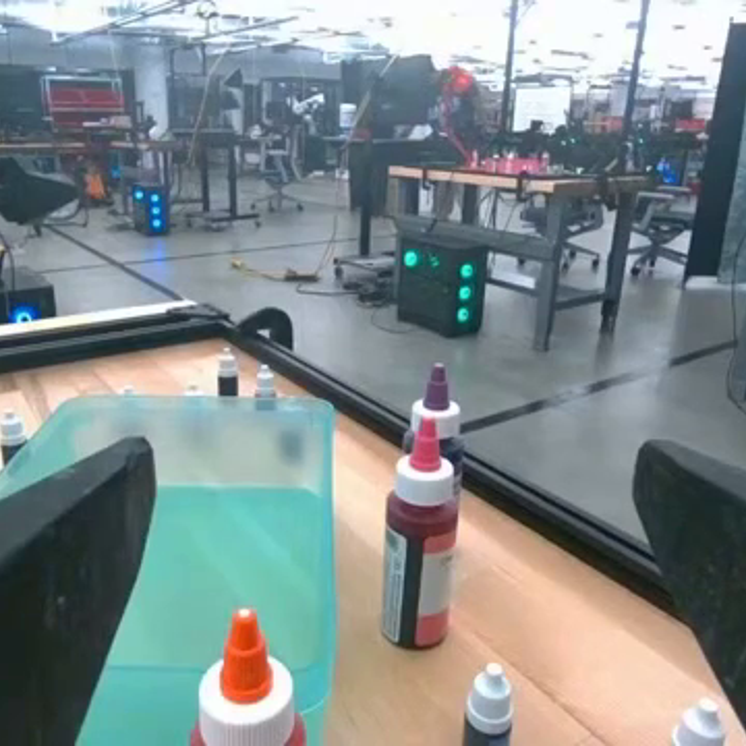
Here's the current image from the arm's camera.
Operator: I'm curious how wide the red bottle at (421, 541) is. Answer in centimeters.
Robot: ~3.3 cm
